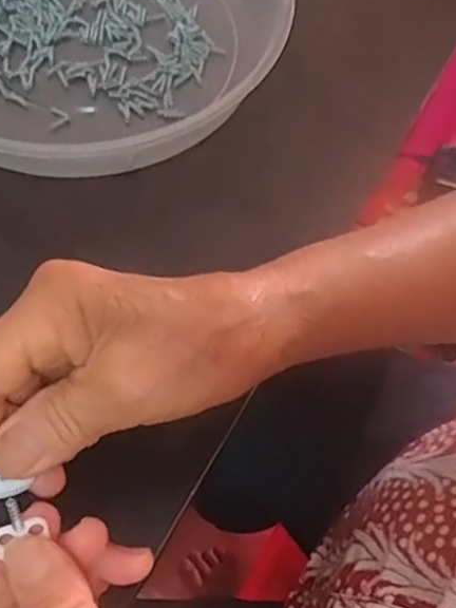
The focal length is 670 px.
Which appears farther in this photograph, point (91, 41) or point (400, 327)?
point (91, 41)

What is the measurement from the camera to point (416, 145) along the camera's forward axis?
1106mm

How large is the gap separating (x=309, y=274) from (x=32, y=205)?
17.2cm

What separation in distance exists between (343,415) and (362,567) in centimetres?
14.7

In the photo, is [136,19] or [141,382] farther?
[136,19]

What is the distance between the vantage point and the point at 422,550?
314 millimetres

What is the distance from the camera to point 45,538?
21.7cm

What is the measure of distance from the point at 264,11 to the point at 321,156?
9.4cm

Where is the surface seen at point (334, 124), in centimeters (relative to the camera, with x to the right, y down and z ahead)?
(5.8, -9.9, 38.8)

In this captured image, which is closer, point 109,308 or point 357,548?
point 109,308

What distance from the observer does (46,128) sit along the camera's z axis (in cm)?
37.6

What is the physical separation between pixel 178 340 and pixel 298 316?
0.05m

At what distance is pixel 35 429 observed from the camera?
8.77 inches

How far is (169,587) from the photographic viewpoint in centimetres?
84.0

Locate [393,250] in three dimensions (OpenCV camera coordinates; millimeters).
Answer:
(64, -20, 268)

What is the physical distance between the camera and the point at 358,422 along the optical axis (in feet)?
1.55

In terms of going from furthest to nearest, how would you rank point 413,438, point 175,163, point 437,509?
point 413,438 → point 175,163 → point 437,509

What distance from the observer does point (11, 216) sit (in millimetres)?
349

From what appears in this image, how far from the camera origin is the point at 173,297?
22.4cm

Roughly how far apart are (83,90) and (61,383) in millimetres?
222

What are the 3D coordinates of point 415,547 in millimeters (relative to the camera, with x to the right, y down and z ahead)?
(89, 117, 318)

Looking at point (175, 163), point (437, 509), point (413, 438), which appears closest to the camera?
point (437, 509)

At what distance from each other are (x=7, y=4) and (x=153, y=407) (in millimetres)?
316
